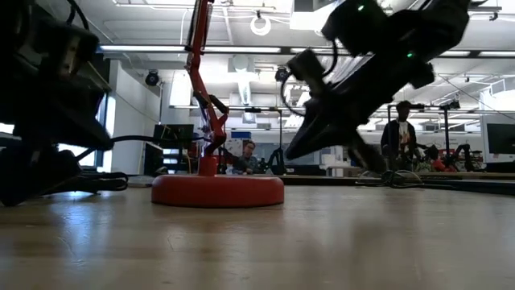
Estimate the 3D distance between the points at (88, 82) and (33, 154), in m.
0.105
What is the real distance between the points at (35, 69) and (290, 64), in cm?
27.9
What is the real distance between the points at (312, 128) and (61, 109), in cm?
26.2
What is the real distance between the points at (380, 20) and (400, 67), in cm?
6.3
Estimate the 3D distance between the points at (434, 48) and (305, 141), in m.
0.203
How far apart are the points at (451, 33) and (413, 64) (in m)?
0.057
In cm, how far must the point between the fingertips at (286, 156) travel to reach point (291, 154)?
0.9
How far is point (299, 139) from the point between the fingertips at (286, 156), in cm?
2.9
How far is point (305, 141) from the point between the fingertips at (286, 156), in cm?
3.2
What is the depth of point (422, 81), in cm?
34.4
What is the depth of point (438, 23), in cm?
31.5
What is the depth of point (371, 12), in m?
0.323
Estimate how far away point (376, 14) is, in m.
0.326
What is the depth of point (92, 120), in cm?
27.8
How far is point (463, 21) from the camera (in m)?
0.330
